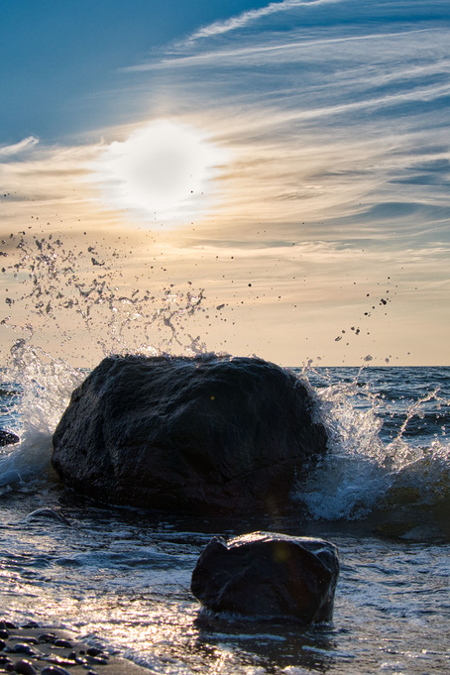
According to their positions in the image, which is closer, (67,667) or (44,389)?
(67,667)

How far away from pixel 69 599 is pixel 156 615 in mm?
609

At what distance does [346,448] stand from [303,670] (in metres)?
4.91

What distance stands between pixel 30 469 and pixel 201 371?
2742 millimetres

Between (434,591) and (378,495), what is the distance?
2.82m

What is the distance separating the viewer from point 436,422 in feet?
47.9

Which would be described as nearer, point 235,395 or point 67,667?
point 67,667

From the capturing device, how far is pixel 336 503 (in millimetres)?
7388

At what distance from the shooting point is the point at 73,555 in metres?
5.53

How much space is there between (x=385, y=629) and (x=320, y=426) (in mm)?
4097

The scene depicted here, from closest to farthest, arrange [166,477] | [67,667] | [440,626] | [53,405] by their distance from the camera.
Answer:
[67,667] → [440,626] → [166,477] → [53,405]

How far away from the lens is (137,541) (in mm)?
6088

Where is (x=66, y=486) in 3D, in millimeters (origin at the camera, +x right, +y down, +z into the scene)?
(-1761, 1666, 8275)

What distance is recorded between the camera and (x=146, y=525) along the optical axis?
6.70 meters

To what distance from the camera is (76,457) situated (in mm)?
8093

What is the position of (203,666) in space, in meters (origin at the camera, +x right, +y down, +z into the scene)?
(-0.10, 1.48, 3.33)

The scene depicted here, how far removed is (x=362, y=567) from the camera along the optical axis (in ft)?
18.0

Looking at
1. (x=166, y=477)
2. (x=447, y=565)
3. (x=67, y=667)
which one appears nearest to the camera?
(x=67, y=667)

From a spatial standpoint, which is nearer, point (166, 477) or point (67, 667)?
point (67, 667)

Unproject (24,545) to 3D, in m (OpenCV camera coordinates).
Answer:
(-1.57, 1.63, 5.80)

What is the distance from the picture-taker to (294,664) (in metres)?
3.42

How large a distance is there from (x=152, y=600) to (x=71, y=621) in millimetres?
598

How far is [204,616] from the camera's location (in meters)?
4.06
